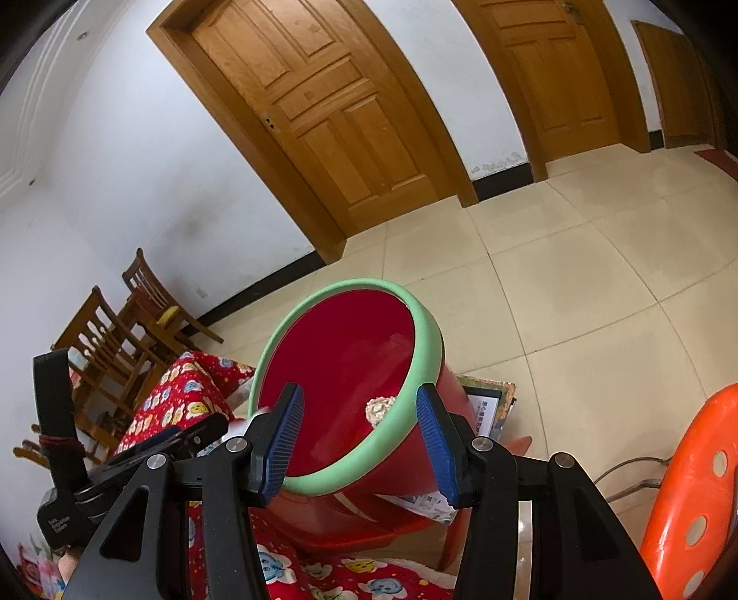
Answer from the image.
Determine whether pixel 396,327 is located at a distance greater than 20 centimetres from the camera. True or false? True
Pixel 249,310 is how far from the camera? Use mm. Depth: 1998 millimetres.
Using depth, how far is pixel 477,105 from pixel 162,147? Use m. My estimate is 1.808 metres.
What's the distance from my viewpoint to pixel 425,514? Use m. Roughly 0.341 metres from the viewpoint.
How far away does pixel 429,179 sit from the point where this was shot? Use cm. Pixel 429,179 sits about 151.5 centimetres away.
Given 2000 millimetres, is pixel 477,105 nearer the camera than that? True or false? True
